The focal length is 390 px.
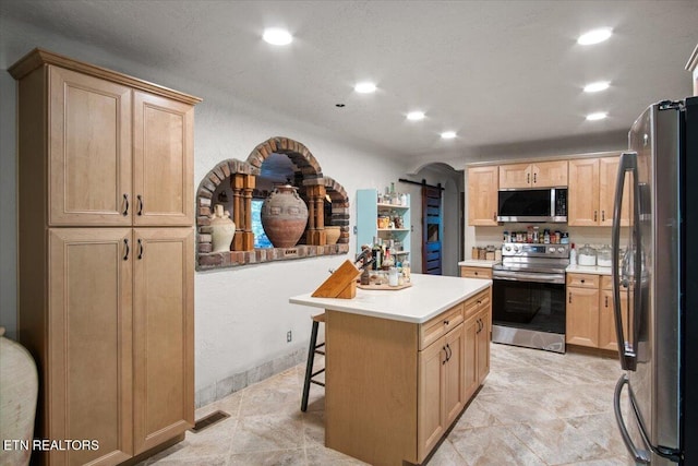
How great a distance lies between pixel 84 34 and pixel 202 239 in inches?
56.1

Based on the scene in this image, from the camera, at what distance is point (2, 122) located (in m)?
1.99

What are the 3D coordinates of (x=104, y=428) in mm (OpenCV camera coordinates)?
(-1284, 1024, 2041)

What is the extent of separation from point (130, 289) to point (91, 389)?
52 cm

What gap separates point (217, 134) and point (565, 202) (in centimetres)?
389

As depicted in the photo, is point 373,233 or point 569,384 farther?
point 373,233

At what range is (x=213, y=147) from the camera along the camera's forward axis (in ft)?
9.93

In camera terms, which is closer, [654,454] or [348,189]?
[654,454]

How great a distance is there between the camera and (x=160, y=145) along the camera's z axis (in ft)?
7.47

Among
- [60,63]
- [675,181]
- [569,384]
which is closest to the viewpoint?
[675,181]

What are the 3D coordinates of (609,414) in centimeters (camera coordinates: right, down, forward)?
(192, 133, 287)

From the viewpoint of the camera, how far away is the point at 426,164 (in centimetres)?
593

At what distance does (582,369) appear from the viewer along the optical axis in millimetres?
3779

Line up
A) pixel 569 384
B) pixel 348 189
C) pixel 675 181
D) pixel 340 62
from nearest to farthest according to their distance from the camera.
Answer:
pixel 675 181, pixel 340 62, pixel 569 384, pixel 348 189

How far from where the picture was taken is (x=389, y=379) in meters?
2.14

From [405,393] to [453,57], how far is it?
2024 mm

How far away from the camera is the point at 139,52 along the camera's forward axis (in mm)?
2381

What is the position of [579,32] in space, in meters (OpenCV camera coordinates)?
(1.25, -1.09, 2.11)

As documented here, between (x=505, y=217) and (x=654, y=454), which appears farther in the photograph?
(x=505, y=217)

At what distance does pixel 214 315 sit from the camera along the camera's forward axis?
306 cm

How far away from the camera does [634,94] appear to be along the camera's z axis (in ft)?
10.2

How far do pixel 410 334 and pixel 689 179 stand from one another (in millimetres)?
1340

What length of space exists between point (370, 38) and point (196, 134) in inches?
58.5
